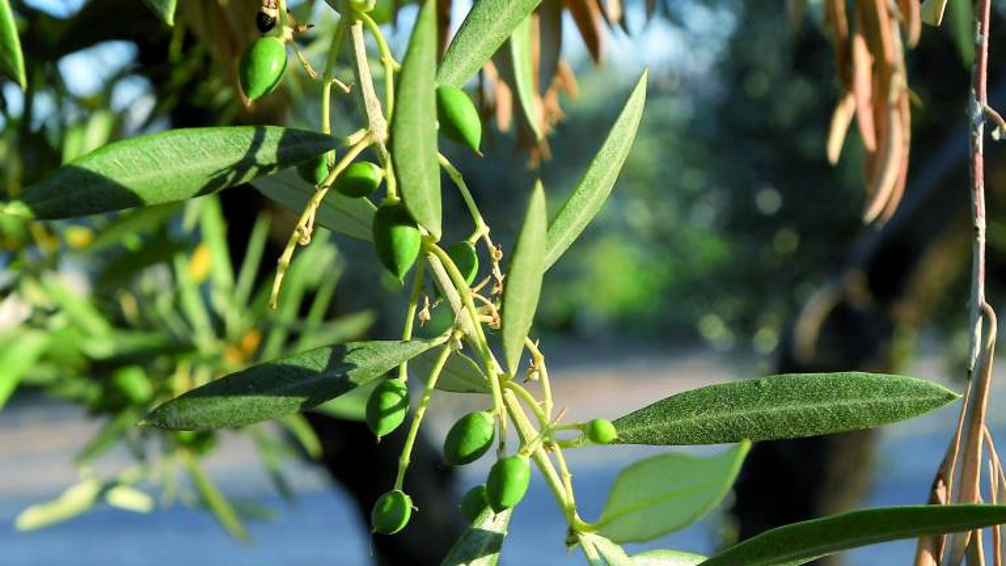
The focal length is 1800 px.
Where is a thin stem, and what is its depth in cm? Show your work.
Pixel: (309, 216)
Edges: (269, 304), (367, 135)
Apparent span = √((367 - 269)² + (304 - 135)²) = 195 px
Actual span ≈ 3.4 cm
Depth = focal length · actual span / apparent span = 1800 · 3.4 / 195 = 31.4 cm
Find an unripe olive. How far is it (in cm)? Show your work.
Pixel: (396, 239)
Edges: (389, 205), (402, 278)
Apparent span = √((402 - 389)² + (278 - 205)²) = 74 px
Actual span ≈ 1.3 cm
Depth = focal length · actual span / apparent span = 1800 · 1.3 / 74 = 31.6 cm
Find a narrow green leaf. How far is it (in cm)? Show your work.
Pixel: (780, 409)
Edges: (614, 425), (955, 393)
Apparent span = √((955 - 614)² + (425 - 393)²) = 342 px
Actual span ≈ 6.0 cm
Depth = focal length · actual span / apparent span = 1800 · 6.0 / 342 = 31.6 cm
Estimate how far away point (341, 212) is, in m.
0.345
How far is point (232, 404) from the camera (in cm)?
31.0
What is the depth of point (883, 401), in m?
0.310
